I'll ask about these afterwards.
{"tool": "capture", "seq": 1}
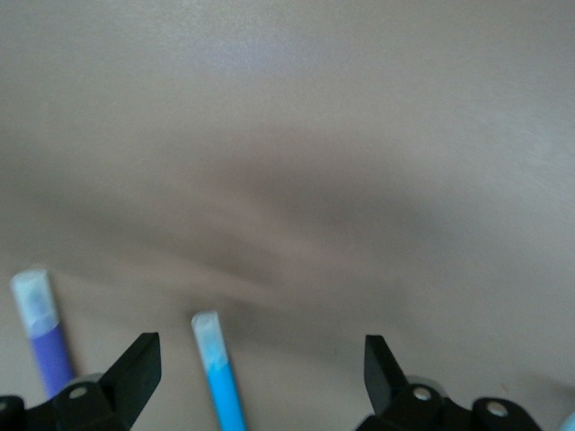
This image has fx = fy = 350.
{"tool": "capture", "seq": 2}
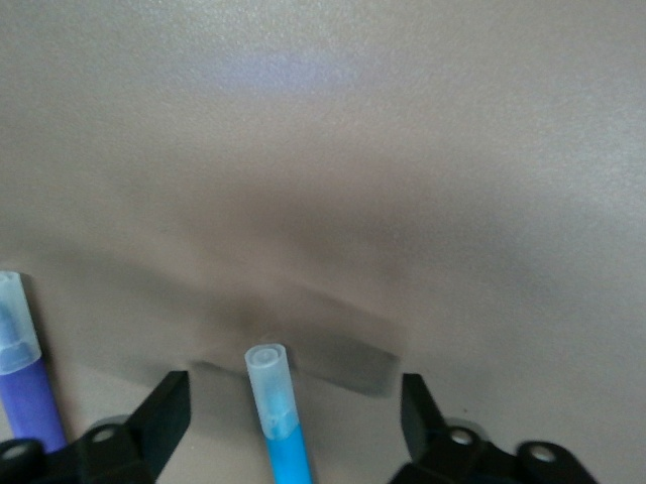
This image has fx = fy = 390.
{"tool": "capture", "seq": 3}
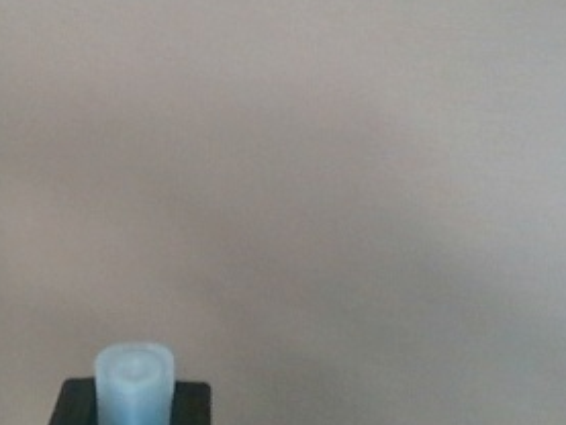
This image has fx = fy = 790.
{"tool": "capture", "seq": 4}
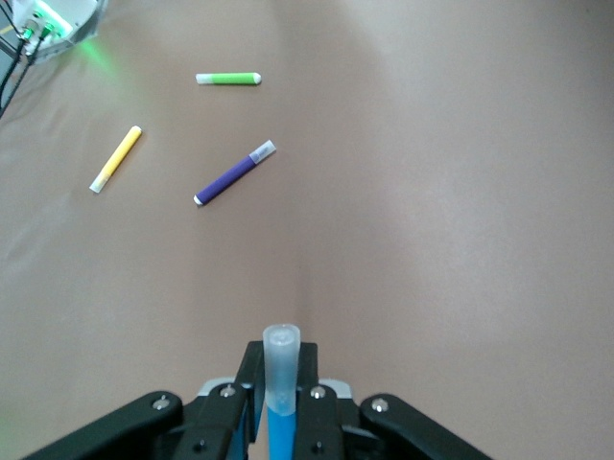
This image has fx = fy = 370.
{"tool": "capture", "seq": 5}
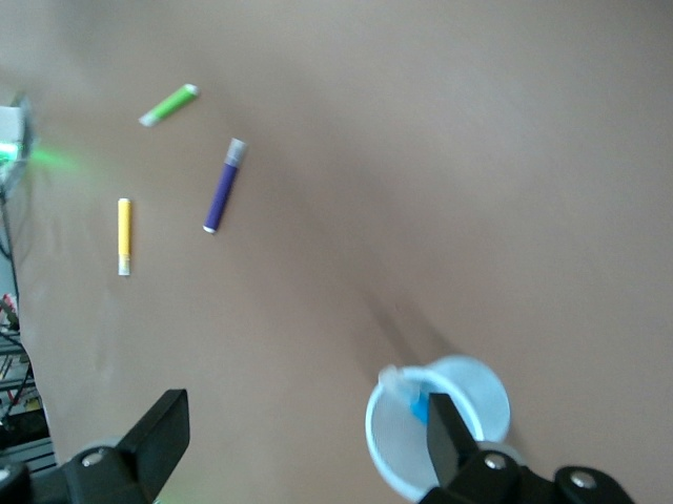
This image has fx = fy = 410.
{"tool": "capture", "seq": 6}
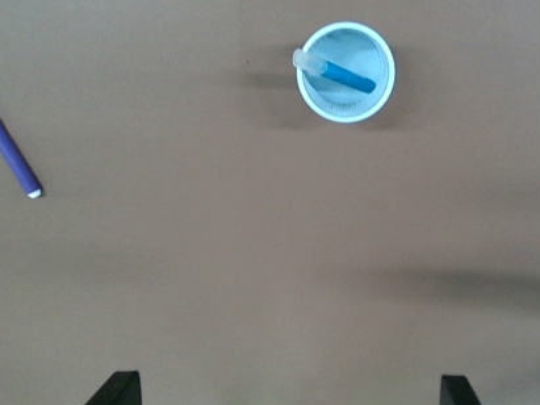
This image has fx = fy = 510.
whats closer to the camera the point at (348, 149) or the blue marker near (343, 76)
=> The blue marker near (343, 76)
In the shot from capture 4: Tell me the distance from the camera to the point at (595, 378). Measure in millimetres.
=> 280 millimetres
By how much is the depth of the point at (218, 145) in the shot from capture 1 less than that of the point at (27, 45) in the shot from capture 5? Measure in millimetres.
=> 847 millimetres
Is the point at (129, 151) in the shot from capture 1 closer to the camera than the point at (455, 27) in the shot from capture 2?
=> No
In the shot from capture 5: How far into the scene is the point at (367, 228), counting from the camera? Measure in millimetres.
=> 429 millimetres
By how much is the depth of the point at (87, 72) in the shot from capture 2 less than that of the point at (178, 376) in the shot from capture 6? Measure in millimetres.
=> 577 millimetres
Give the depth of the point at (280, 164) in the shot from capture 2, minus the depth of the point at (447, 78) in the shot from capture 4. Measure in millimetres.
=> -326 millimetres
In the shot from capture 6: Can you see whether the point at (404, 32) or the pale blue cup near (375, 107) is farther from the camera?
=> The point at (404, 32)
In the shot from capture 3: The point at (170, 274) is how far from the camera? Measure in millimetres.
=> 275 millimetres
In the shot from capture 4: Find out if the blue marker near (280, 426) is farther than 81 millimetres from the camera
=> Yes
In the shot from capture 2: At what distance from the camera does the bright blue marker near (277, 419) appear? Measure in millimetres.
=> 154 millimetres
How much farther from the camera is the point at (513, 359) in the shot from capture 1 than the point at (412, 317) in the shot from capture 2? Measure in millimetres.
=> 83 millimetres
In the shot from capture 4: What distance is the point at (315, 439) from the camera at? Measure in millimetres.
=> 90 millimetres
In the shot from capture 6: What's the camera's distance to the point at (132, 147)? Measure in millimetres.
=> 611 millimetres
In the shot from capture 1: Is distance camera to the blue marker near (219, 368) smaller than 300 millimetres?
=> Yes
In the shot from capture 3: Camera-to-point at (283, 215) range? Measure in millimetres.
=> 272 millimetres
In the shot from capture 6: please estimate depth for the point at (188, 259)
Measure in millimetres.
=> 644 millimetres
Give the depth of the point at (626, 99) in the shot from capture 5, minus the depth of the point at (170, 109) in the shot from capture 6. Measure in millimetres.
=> -282 millimetres
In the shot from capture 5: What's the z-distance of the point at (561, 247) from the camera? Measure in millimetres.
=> 327 millimetres
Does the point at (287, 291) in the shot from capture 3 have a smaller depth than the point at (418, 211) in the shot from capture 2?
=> No
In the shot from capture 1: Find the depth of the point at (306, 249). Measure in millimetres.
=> 198 millimetres
